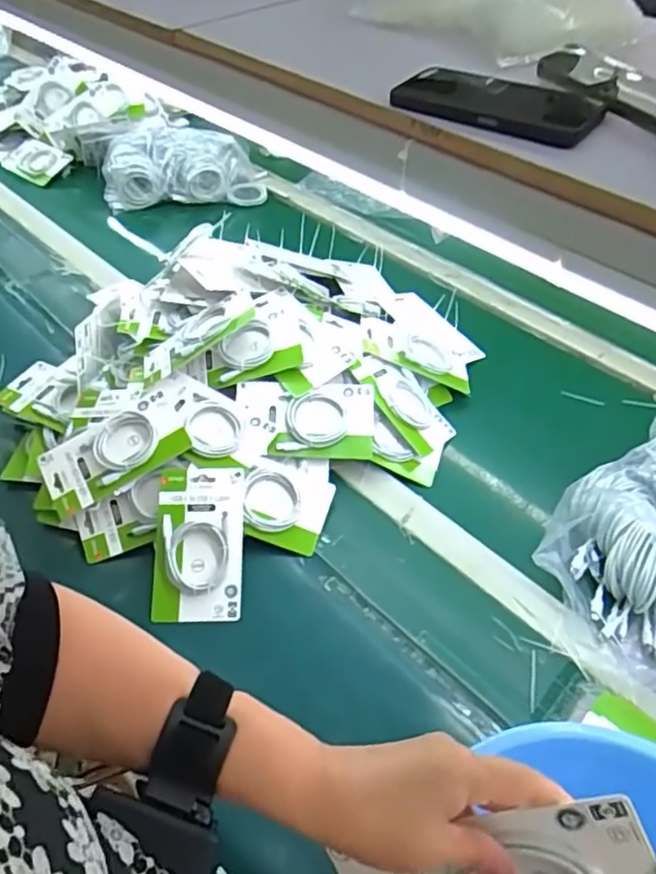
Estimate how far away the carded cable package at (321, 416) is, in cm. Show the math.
Edges: (267, 448), (372, 448)
Physical size ≈ 14.0 cm
Apparent size = 372 - 267 = 105 px
Focal length ≈ 640 px
Distance from the camera = focal length * physical size / apparent size = 640 * 14.0 / 105 = 85.3 cm
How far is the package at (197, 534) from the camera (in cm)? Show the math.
Edges: (192, 464), (187, 623)
Physical size ≈ 18.8 cm
Apparent size = sqrt((192 - 187)^2 + (623 - 464)^2) = 159 px
Distance from the camera = focal length * physical size / apparent size = 640 * 18.8 / 159 = 75.7 cm
